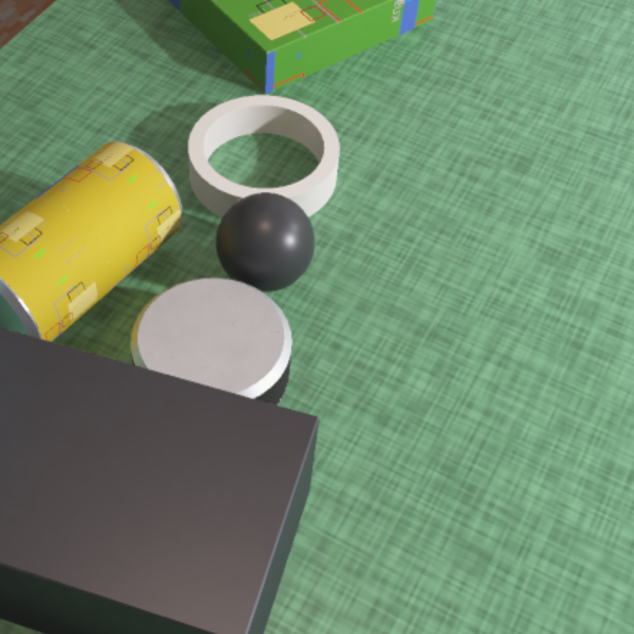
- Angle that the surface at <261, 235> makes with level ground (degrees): 35
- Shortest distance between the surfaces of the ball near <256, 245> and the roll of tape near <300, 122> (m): 0.01
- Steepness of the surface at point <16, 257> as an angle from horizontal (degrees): 12
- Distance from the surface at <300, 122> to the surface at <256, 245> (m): 0.14
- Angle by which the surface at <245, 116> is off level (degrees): 90
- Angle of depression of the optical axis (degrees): 52
